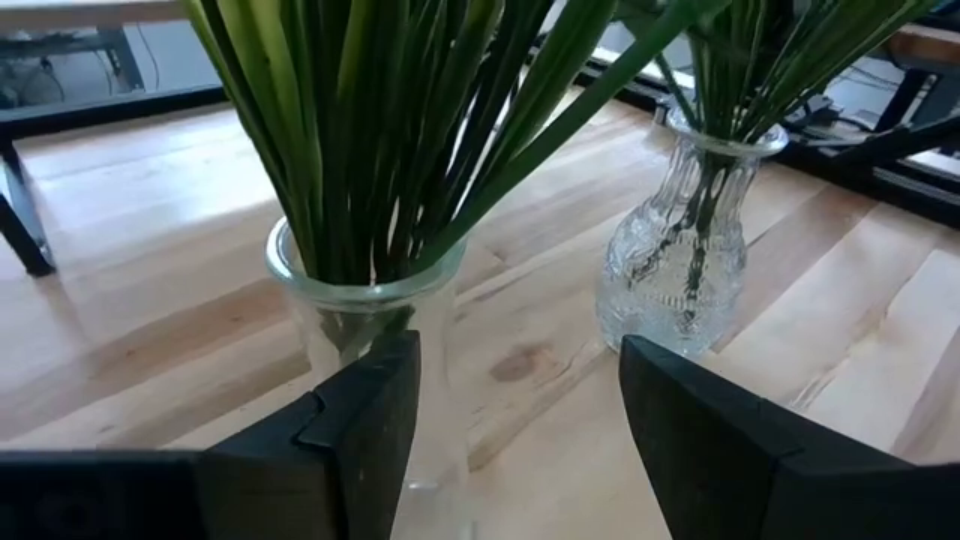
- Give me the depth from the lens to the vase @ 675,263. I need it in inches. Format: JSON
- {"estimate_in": 9.5}
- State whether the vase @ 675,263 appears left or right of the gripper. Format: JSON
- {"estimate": "right"}
